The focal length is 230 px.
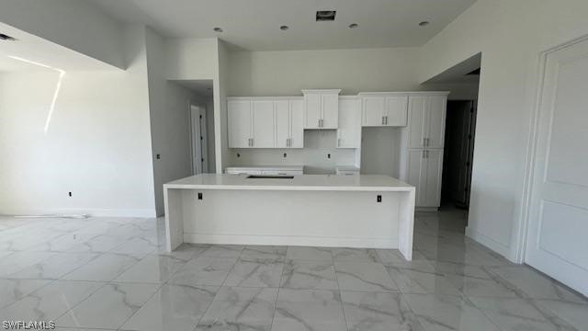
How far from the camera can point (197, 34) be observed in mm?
4168

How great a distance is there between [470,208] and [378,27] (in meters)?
3.19

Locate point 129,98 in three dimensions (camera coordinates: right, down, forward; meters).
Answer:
(-2.81, -1.13, 3.93)

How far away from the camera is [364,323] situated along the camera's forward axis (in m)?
1.69

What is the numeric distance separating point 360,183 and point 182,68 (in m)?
3.92

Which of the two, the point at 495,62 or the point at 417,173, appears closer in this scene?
the point at 495,62

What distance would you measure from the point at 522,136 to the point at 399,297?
7.19 ft

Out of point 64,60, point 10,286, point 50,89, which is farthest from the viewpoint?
point 50,89

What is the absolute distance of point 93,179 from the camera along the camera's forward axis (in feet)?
13.6

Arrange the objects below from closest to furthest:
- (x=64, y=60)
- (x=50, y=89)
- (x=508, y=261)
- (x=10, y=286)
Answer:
1. (x=10, y=286)
2. (x=508, y=261)
3. (x=64, y=60)
4. (x=50, y=89)

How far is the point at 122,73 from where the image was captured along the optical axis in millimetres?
3889

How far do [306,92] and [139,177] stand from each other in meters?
3.45

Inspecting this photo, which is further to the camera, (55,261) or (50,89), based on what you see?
(50,89)

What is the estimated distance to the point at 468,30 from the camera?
3307mm

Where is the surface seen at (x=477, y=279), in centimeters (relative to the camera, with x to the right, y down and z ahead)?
(180, 112, 227)

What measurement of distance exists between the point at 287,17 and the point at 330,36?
3.40ft

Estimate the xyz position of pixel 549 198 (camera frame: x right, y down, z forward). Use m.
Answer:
(2.51, 0.32, 2.27)

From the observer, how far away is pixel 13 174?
14.0 feet

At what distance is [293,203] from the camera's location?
2.93 m

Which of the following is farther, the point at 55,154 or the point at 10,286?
the point at 55,154

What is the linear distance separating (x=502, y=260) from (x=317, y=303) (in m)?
2.27

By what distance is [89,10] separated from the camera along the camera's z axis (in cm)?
324

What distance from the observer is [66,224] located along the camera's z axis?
375cm
